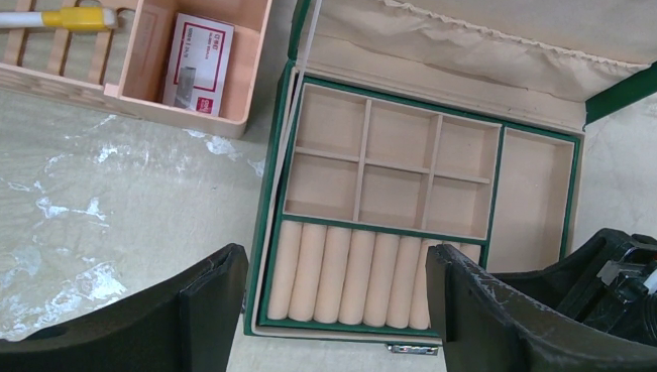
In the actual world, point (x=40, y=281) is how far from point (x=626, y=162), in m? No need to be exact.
~0.49 meters

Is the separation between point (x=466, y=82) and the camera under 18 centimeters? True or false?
false

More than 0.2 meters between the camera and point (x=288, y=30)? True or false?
true

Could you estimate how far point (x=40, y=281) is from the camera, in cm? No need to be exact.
~30 centimeters

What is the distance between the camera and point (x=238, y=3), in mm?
~274 millimeters

